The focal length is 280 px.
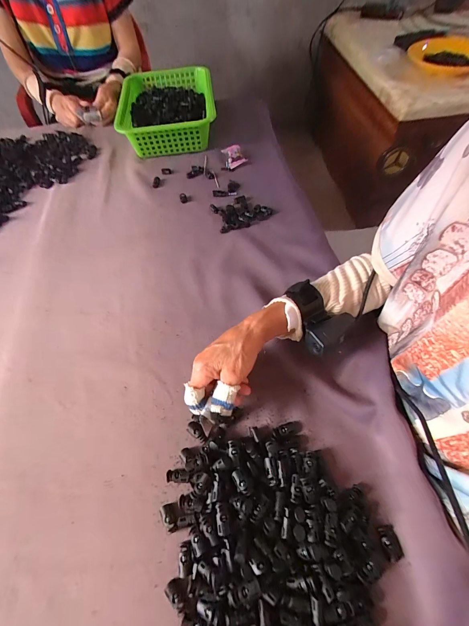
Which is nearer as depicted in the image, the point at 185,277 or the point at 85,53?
the point at 185,277

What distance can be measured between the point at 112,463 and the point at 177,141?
2.126 ft

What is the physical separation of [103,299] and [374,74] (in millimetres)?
1171

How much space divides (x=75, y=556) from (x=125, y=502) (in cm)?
6.4

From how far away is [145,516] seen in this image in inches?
12.26

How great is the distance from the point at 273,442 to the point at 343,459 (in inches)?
3.25

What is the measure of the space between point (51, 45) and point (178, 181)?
642 millimetres

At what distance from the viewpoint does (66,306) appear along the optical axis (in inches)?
18.35

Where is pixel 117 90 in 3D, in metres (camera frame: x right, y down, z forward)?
(-0.310, -0.588, 0.743)

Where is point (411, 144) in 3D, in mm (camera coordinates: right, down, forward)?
(581, -554, 921)

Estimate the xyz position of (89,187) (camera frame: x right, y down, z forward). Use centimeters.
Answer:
(-32.6, -28.4, 63.3)

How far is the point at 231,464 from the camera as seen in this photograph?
0.316 metres

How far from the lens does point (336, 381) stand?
1.207 feet

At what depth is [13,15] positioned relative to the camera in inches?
29.86

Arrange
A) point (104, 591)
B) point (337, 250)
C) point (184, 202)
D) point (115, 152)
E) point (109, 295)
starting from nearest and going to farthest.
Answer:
point (104, 591)
point (109, 295)
point (184, 202)
point (115, 152)
point (337, 250)

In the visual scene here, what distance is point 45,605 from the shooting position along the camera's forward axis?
0.274m

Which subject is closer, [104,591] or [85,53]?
[104,591]

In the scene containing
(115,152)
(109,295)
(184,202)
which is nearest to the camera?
(109,295)

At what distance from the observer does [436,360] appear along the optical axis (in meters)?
0.270

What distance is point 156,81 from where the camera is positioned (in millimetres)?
745

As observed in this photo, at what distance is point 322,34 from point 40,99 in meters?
1.225

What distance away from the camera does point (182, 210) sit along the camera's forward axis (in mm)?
589

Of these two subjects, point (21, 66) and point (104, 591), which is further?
point (21, 66)
